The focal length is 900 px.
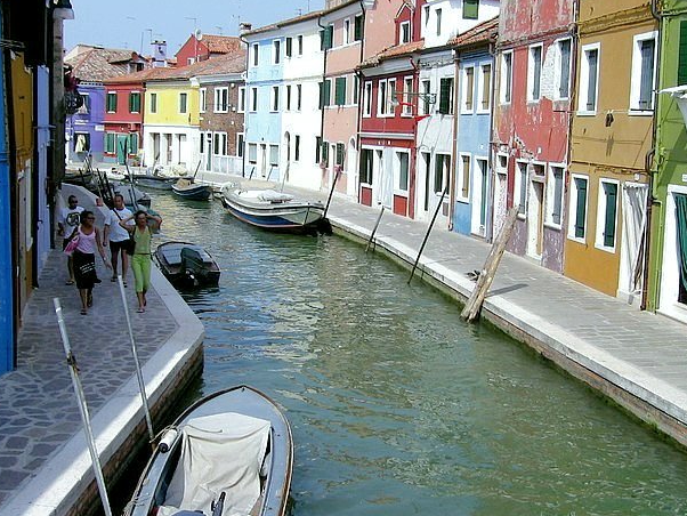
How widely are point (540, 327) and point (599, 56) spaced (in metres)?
6.58

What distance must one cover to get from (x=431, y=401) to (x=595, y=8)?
998cm

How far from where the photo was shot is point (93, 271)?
14.9m

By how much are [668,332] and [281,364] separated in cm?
626

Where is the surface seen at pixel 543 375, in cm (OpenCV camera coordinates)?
(312, 182, 1393)

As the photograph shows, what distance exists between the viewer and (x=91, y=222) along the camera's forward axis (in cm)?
1500

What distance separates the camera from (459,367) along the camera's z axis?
14.7 meters

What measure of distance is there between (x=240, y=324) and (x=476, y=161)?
448 inches

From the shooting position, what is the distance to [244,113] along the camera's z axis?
53.1m

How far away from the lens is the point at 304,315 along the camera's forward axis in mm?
18643

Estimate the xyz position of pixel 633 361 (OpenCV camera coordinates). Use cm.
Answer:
(409, 145, 1255)

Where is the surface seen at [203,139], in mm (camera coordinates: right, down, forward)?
(-9064, -7689, 59006)

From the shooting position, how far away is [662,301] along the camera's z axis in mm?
15589

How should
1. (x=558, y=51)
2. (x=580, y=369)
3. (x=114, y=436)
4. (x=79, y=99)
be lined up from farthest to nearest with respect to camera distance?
1. (x=79, y=99)
2. (x=558, y=51)
3. (x=580, y=369)
4. (x=114, y=436)

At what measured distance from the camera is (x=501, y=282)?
19.4 m

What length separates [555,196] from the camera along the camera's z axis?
68.4 feet

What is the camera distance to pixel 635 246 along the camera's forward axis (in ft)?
54.9

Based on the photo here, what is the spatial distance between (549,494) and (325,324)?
8.69 m

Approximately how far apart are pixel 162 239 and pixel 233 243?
224 centimetres

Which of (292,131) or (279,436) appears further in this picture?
(292,131)

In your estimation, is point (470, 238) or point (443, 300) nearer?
point (443, 300)

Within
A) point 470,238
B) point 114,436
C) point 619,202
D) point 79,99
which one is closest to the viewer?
point 114,436
